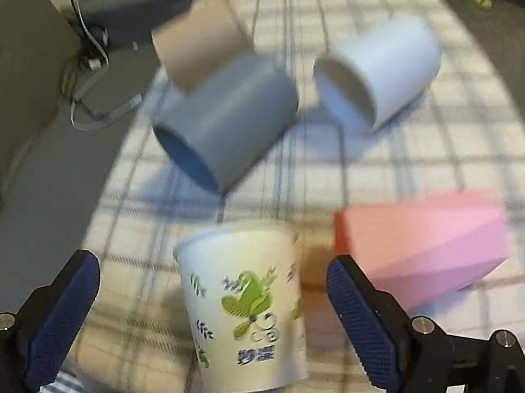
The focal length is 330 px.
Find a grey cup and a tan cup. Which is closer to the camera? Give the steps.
Grey cup: at (231, 124), depth ≈ 22.1 cm
Tan cup: at (201, 47), depth ≈ 29.5 cm
Compare the depths: 22.1 < 29.5
Answer: grey cup
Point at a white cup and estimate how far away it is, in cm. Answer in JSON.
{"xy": [380, 73], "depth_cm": 20.3}
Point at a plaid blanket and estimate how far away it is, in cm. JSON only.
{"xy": [401, 150], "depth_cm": 22.7}
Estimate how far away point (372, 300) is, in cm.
8.0
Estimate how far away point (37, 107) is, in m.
0.79
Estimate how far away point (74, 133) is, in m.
0.73
